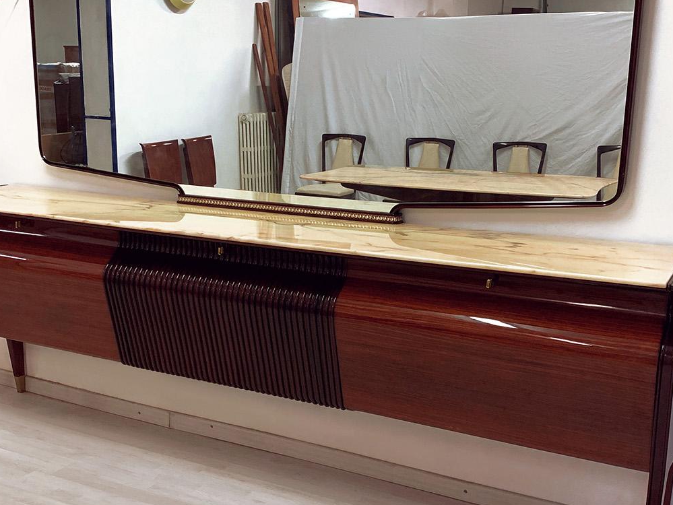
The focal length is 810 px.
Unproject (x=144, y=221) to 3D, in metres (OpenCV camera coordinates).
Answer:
(-0.60, -0.10, 2.50)

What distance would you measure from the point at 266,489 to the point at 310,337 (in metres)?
0.67

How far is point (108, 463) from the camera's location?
9.29 feet

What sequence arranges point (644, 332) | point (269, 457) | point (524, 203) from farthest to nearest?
point (269, 457)
point (524, 203)
point (644, 332)

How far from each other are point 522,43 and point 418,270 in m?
0.69

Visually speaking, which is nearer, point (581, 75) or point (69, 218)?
point (581, 75)

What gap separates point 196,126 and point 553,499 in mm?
1658

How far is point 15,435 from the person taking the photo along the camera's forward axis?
305 centimetres

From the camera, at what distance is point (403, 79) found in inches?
93.9

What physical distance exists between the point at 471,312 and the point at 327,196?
0.69 m

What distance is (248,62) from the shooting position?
2.59 meters

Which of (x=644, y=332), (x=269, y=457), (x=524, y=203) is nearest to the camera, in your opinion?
(x=644, y=332)

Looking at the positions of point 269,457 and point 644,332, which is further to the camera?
point 269,457

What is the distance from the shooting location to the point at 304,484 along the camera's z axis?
268 cm

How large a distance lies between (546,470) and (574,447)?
501mm

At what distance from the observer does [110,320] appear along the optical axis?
263 cm

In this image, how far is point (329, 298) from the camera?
7.30 feet

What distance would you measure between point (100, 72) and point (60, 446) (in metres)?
1.38

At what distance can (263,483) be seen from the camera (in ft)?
8.82

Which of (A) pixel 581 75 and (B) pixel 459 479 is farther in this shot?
(B) pixel 459 479

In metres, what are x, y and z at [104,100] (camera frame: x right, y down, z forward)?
(-0.84, -0.55, 2.93)

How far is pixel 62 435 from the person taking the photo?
306 cm

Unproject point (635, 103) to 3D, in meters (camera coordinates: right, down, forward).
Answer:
(0.80, -0.40, 2.17)
